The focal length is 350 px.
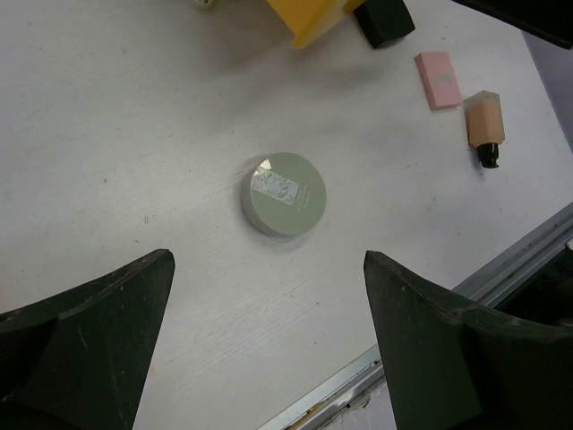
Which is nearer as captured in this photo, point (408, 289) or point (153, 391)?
point (408, 289)

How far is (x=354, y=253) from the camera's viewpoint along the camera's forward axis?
370mm

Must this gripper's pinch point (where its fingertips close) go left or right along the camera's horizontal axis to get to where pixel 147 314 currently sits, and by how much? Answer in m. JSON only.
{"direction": "left", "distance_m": 0.041}

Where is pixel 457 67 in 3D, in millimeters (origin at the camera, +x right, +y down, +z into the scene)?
(249, -211, 486)

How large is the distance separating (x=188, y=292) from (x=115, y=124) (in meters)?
0.153

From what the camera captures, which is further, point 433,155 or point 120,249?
point 433,155

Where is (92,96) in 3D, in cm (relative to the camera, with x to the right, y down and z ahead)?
(-15.5, -10.1, 28.9)

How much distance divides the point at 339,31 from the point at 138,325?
0.405 meters

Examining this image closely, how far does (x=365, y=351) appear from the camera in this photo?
358 mm

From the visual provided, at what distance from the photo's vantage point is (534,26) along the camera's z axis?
0.220 meters

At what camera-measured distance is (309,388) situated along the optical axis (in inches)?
12.89

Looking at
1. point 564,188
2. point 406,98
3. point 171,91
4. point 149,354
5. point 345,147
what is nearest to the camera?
point 149,354

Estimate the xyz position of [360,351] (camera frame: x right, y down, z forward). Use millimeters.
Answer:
(82, 135, 355)

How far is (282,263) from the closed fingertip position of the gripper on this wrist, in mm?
188

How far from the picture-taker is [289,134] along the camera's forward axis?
0.360 meters

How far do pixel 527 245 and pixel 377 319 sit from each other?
479 mm

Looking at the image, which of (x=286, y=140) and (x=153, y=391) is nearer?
(x=153, y=391)

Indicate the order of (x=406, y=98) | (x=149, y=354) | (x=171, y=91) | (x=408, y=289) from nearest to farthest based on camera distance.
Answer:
(x=408, y=289) < (x=149, y=354) < (x=171, y=91) < (x=406, y=98)

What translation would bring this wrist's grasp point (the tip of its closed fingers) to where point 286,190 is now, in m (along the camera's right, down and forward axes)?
(0.012, -0.042, 0.167)

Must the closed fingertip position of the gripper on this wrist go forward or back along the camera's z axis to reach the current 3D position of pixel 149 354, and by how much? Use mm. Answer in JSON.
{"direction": "back", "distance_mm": 25}

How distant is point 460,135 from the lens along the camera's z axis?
0.466 metres

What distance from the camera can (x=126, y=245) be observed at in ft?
0.927

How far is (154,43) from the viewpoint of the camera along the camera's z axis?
1.040 ft

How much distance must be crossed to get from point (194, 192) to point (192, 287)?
0.271 feet

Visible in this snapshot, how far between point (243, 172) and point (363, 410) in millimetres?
260

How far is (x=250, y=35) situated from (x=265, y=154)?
127 mm

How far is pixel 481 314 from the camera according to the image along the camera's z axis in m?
0.080
